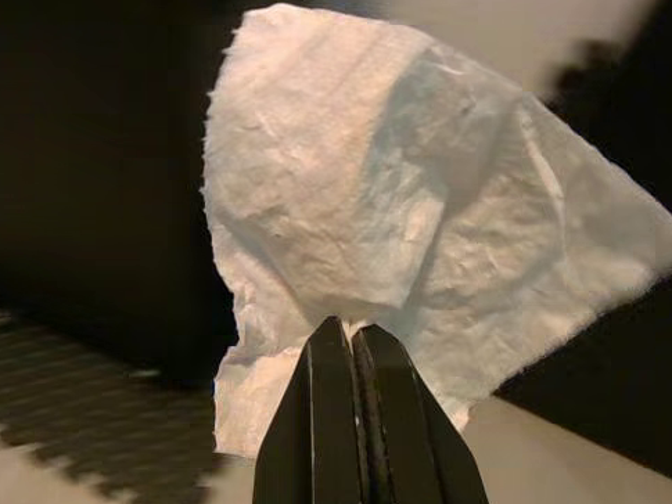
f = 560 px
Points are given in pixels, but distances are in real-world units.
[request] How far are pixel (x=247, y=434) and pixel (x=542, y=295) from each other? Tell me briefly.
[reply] The straight-line distance between pixel (x=247, y=434) and pixel (x=542, y=295) is 6.7 cm.
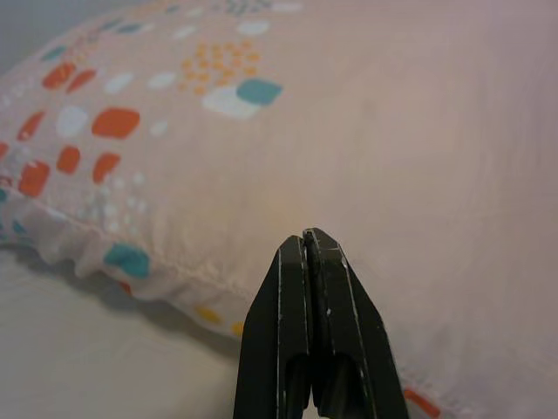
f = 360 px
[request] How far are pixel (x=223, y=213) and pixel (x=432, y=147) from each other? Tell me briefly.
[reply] The straight-line distance between pixel (x=223, y=213) and pixel (x=432, y=147) is 11.4 cm.
